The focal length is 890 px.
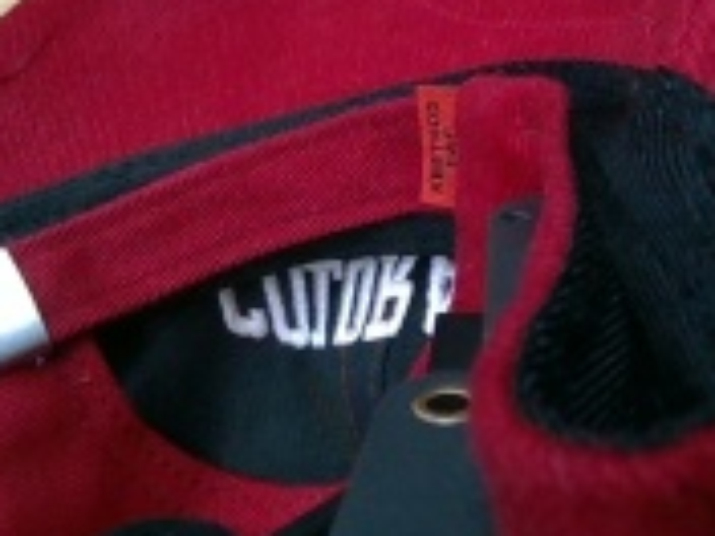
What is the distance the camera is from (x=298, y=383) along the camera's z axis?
6.87 inches

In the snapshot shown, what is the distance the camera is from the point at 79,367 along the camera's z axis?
0.18 metres

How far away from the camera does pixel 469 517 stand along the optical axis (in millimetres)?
68

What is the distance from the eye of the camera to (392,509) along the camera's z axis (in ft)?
0.23

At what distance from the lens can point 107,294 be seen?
0.555 feet

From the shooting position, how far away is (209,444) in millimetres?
179

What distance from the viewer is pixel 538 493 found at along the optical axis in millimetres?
53
